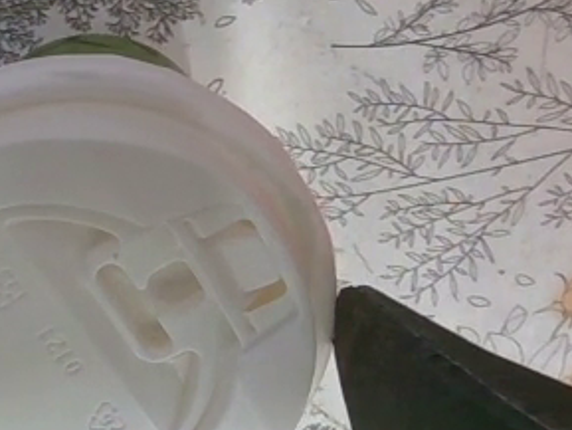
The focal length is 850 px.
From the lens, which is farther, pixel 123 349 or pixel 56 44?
pixel 56 44

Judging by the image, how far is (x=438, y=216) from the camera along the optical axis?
0.280 meters

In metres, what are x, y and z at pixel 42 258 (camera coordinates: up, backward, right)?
(-0.007, -0.133, -0.039)

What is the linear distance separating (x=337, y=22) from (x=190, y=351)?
134 millimetres

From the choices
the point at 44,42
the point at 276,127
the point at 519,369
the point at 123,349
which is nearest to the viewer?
the point at 519,369

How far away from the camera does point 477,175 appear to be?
0.909ft

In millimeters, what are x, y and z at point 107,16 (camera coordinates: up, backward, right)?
(56, -235, -50)

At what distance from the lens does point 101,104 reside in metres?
0.132

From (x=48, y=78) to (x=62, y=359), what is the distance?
47 mm

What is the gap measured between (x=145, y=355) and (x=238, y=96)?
0.125 m

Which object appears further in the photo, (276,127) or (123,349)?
(276,127)

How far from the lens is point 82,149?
128 mm

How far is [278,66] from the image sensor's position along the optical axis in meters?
0.251

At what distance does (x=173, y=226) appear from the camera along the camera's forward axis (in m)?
0.136

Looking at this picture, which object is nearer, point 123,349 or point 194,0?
point 123,349

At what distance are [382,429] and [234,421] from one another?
1.17 inches

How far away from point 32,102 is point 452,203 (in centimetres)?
17.4

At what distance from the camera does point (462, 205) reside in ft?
0.918

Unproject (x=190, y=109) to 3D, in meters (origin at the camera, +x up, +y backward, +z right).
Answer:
(0.017, -0.139, -0.016)

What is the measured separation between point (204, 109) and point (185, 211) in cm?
1.8

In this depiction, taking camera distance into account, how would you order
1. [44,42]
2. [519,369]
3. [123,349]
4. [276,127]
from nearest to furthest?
[519,369]
[123,349]
[44,42]
[276,127]

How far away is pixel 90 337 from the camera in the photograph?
5.47 inches

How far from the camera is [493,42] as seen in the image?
0.261 metres
